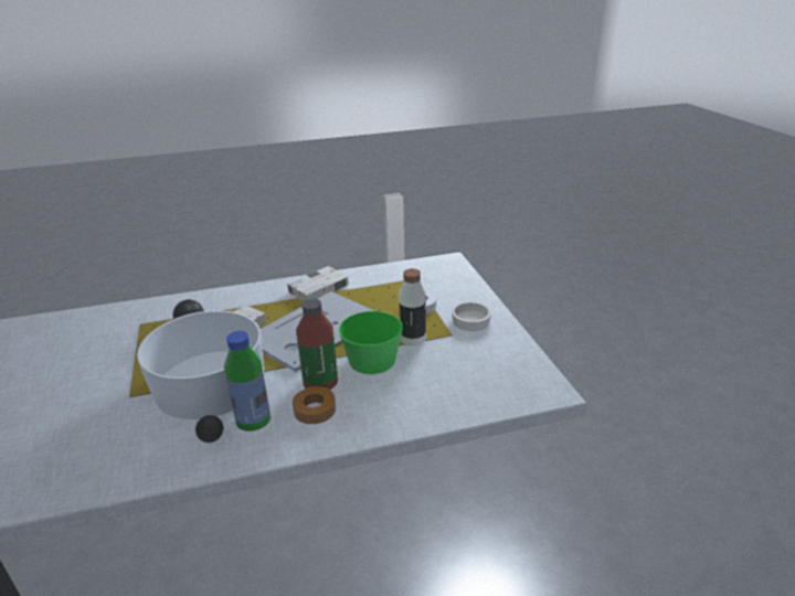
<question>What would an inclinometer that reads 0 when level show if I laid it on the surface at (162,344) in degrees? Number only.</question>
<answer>86</answer>
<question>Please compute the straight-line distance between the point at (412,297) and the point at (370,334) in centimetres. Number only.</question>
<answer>11</answer>
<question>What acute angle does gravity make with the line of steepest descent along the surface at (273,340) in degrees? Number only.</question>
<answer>90</answer>
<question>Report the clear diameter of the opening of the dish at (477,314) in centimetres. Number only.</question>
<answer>6</answer>
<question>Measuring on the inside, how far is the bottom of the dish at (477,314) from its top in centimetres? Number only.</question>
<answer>2</answer>
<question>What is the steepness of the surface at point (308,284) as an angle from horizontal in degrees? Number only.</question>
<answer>0</answer>
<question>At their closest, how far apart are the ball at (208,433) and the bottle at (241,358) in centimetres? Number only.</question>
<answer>2</answer>
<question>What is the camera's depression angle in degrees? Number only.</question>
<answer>30</answer>
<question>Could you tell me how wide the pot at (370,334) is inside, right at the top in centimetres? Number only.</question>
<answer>10</answer>
